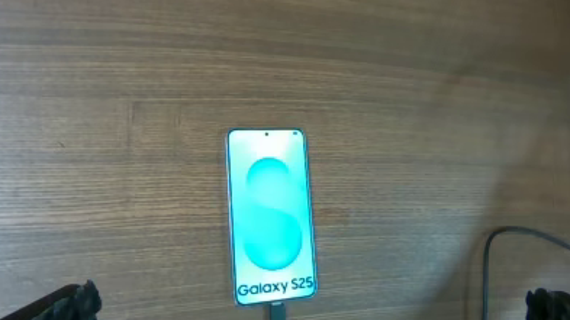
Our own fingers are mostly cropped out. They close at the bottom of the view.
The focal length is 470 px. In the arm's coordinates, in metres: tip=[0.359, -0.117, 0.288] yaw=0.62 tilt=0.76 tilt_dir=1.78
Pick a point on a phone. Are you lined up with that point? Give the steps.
Phone: at (267, 151)
Going straight down, the gripper lands at: (182, 267)
Offset right in the image ~ 0.063 m
Offset up in the image ~ 0.098 m
Image right, in the arm's axes = (cos(yaw), sin(yaw)) = (cos(0.62), sin(0.62)) = (0.814, 0.581)
Image up, in the arm's axes = (-sin(yaw), cos(yaw)) = (-0.581, 0.814)
Move = offset right * image right + offset up * image up = 0.063 * (0.814, 0.581) + 0.098 * (-0.581, 0.814) = (-0.006, 0.116) m
New position = tip + move = (0.359, -0.117) + (-0.006, 0.116) = (0.353, -0.001) m
Length of the move = sqrt((-0.006)**2 + 0.116**2) = 0.116 m
Lined up (within 0.02 m)? 0.116 >= 0.02, so no
